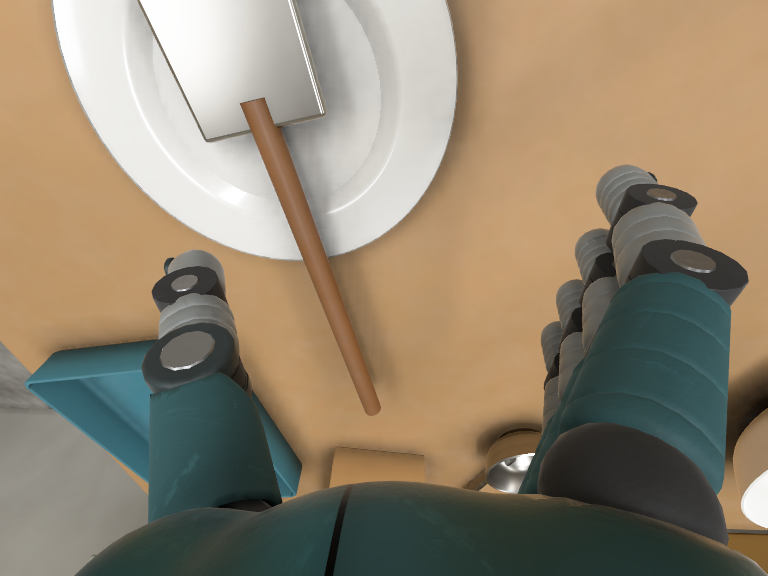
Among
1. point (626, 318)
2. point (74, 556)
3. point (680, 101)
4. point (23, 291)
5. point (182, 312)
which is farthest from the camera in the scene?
point (74, 556)

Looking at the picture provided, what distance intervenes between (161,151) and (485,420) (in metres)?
0.482

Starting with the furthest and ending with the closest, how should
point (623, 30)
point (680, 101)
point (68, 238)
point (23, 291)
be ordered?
point (23, 291)
point (68, 238)
point (680, 101)
point (623, 30)

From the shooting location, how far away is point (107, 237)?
13.61 inches

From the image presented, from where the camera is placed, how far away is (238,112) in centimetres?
24.1

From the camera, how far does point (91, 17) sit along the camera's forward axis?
0.742 ft

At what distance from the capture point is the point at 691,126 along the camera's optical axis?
0.875 feet

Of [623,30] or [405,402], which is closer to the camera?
[623,30]

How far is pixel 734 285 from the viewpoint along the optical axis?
0.214 feet

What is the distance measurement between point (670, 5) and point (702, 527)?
1.008 ft

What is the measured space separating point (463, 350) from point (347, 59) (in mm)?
309

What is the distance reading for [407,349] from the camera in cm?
42.6

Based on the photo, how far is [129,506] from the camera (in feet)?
5.550

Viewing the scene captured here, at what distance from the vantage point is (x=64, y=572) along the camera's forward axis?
1500 millimetres

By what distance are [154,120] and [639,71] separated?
0.340 metres

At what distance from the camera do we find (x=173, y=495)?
0.069 meters

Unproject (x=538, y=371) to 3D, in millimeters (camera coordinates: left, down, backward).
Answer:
(-186, 100, -441)

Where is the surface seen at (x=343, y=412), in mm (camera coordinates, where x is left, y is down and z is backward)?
(56, 173, -511)

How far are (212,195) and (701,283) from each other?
315 millimetres

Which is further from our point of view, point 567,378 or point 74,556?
point 74,556

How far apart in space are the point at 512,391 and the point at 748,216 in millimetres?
287

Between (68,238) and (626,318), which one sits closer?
(626,318)

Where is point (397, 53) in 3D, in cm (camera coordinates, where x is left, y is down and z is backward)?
(-0.9, -14.9, -23.3)
